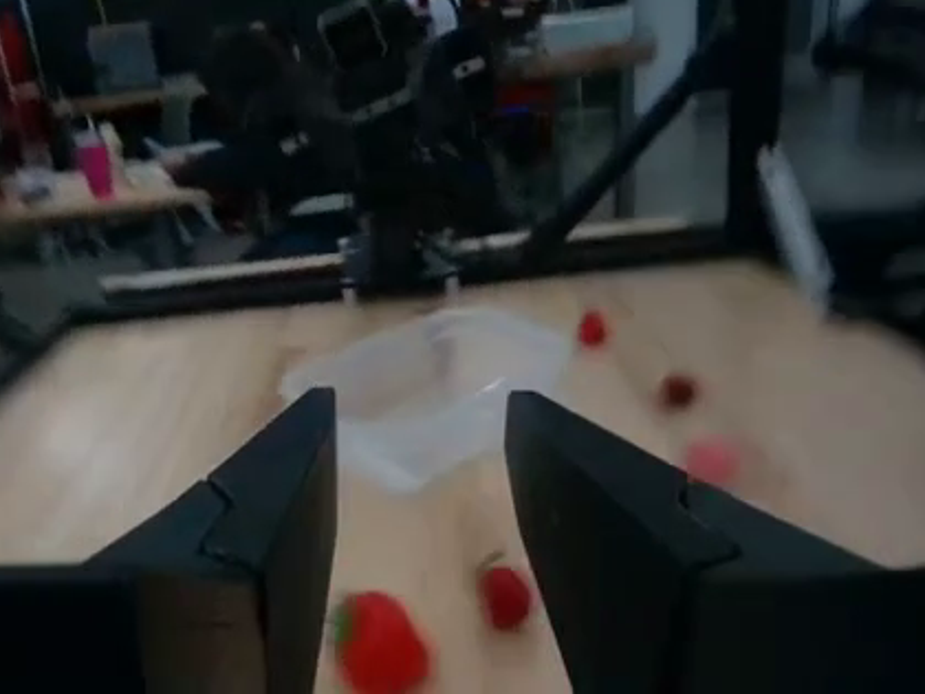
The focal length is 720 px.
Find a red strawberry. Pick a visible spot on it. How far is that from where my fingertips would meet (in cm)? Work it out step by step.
Where the fingertips would meet: pixel (423, 429), depth ≈ 11.0 cm
Red strawberry: pixel (384, 657), depth ≈ 28.8 cm
Forward = object depth - fingertip depth = 28.8 - 11.0 = 17.8 cm
Right of the fingertips ≈ 0.1 cm
Down from the fingertips ≈ 12.4 cm
Total distance = √(forward² + right² + down²) = √(17.8² + 0.1² + 12.4²) = 21.7 cm
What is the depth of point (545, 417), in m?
0.092
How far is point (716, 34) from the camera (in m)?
0.691
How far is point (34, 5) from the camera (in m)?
3.754
